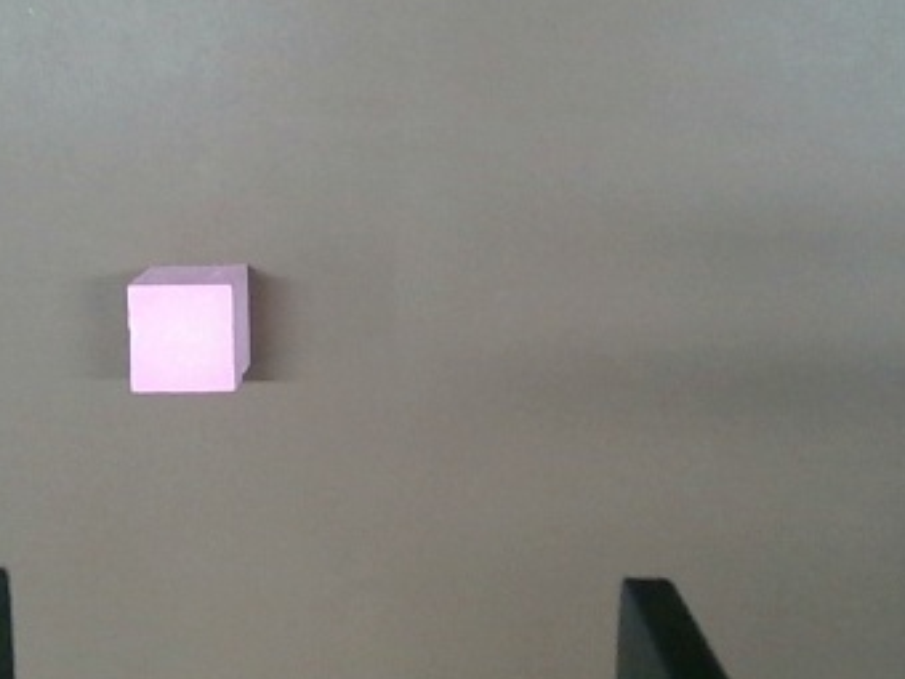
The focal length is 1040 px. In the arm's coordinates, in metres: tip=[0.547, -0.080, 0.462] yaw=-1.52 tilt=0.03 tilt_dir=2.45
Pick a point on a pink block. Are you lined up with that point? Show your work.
Pink block: at (187, 310)
Where the gripper would land: (379, 262)
Offset right in the picture: about -0.106 m
Offset up in the picture: about -0.017 m
Picture right, in the arm's axes = (cos(yaw), sin(yaw)) = (cos(-1.52), sin(-1.52)) = (0.051, -0.999)
Picture up, in the arm's axes = (-sin(yaw), cos(yaw)) = (0.999, 0.051)
Move = offset right * picture right + offset up * picture up = -0.106 * (0.051, -0.999) + (-0.017) * (0.999, 0.051) = (-0.022, 0.105) m
Goal = tip + move = (0.547, -0.080) + (-0.022, 0.105) = (0.525, 0.025) m
Length of the move = sqrt((-0.022)^2 + 0.105^2) = 0.107 m
Lined up (within 0.02 m)? 0.107 >= 0.02, so no
